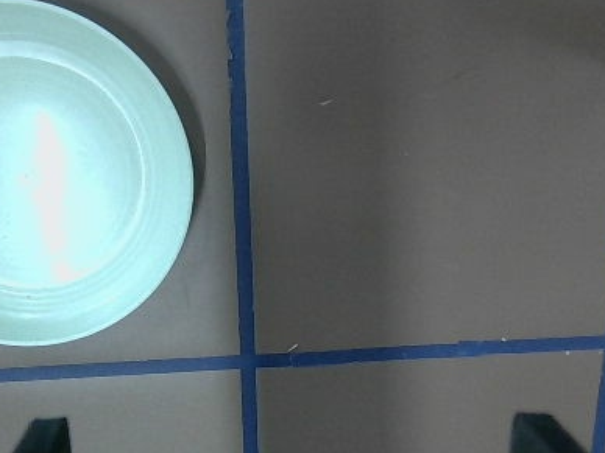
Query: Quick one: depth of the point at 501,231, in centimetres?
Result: Close to 46.3cm.
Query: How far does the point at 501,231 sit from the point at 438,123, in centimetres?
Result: About 8.0cm.
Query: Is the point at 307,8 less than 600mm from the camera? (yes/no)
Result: Yes.
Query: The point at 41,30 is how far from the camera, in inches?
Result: Somewhere near 15.1in.
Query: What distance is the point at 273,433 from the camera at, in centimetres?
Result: The camera is 48.4cm from the point at 273,433.
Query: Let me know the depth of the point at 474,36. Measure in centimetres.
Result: Roughly 42.9cm from the viewpoint.
